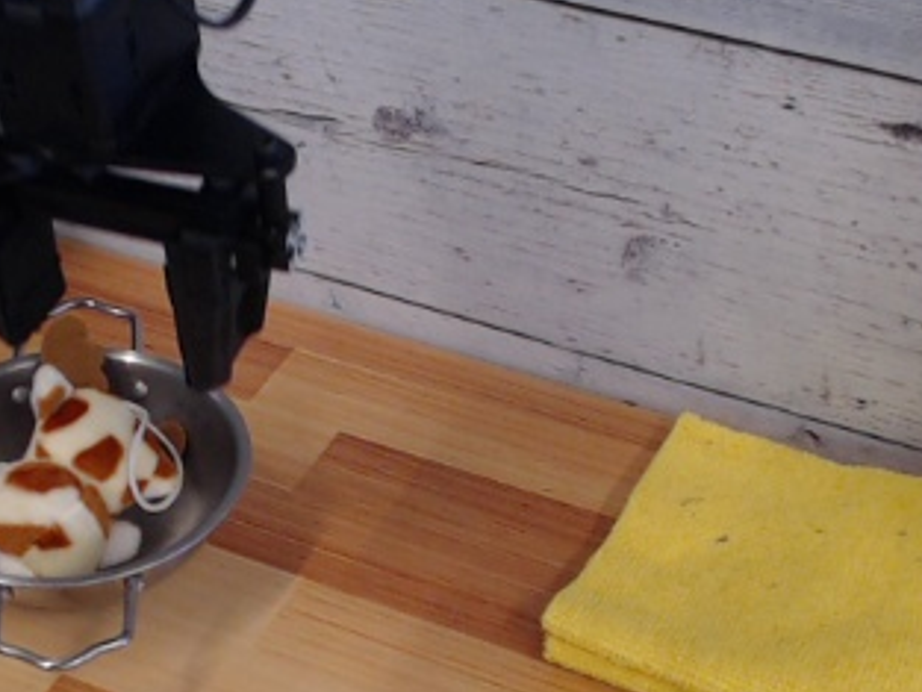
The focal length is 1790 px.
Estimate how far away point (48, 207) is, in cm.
41.5
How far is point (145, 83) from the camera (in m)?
0.392
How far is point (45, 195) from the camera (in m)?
0.413
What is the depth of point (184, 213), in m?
0.401
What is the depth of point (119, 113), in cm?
38.5
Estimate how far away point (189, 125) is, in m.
0.392
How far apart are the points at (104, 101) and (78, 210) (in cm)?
3.9
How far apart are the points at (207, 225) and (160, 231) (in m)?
0.019
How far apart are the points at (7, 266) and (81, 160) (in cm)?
5.4
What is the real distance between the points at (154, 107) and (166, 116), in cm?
0.5
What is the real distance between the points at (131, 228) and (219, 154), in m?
0.035
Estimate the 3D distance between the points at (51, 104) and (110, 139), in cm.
1.4
